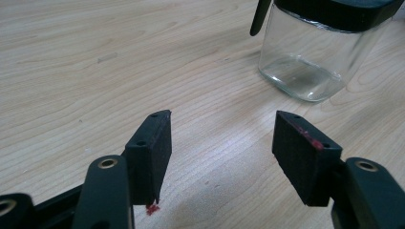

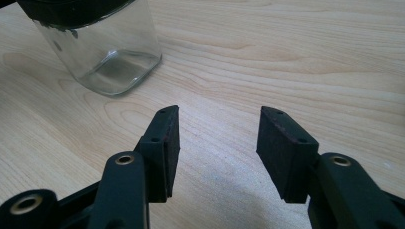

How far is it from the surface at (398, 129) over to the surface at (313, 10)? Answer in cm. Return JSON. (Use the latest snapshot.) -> {"estimate_cm": 17.2}
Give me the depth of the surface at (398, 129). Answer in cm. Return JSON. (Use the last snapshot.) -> {"estimate_cm": 13.6}
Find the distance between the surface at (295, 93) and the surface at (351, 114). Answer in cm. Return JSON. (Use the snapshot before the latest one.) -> {"estimate_cm": 4.9}
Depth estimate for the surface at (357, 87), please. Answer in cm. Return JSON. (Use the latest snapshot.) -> {"estimate_cm": 16.3}
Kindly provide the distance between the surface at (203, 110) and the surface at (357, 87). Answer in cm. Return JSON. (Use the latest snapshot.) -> {"estimate_cm": 11.8}
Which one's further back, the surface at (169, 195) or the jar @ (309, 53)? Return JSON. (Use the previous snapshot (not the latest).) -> {"estimate": "jar @ (309, 53)"}
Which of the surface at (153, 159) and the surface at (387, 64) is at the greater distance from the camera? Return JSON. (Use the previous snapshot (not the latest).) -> {"estimate": "surface at (387, 64)"}
